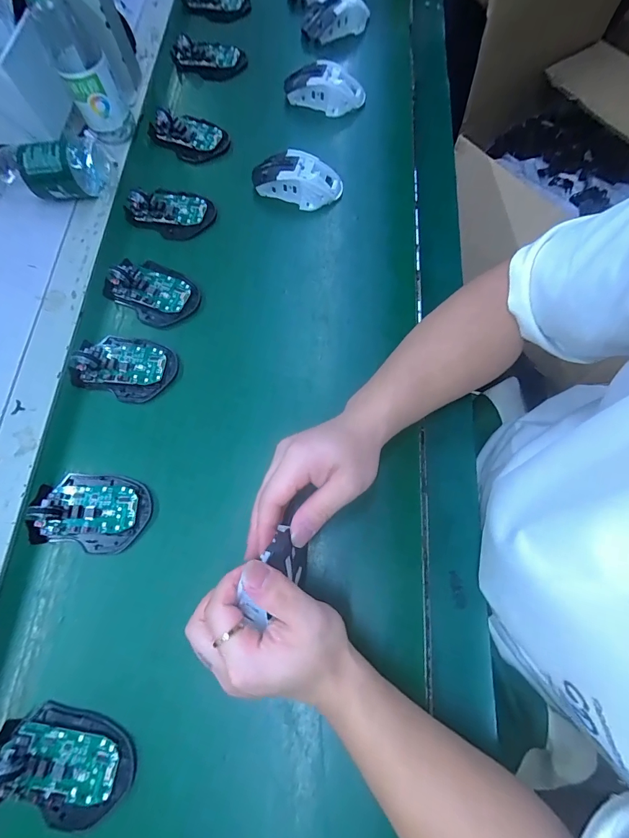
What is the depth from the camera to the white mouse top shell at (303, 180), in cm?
48.6
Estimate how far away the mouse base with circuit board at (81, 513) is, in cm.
36.9
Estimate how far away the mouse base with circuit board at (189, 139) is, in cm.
52.9
